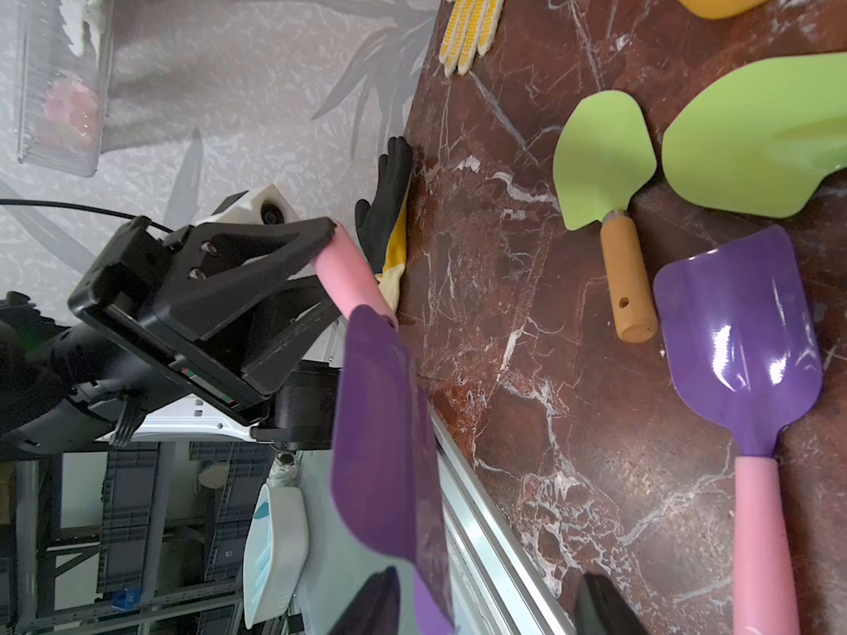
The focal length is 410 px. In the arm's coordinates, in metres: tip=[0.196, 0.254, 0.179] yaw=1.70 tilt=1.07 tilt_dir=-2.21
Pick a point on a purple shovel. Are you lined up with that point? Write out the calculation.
Purple shovel: pixel (732, 305)
Where the gripper would land if lowered straight down: (487, 590)
Error right in the picture ≈ -0.003 m
Error up in the picture ≈ 0.096 m
Picture right, in the arm's axes = (cos(yaw), sin(yaw)) = (cos(1.70), sin(1.70)) = (-0.129, 0.992)
Picture up, in the arm's axes = (-sin(yaw), cos(yaw)) = (-0.992, -0.129)
Move = error right × picture right + error up × picture up = -0.003 × (-0.129, 0.992) + 0.096 × (-0.992, -0.129) = (-0.095, -0.015) m
Target = tip + move = (0.196, 0.254) + (-0.095, -0.015) = (0.101, 0.239) m
Distance to move = √((-0.095)² + (-0.015)²) = 0.096 m
Lined up (within 0.02 m)? 0.096 ≥ 0.02, so no
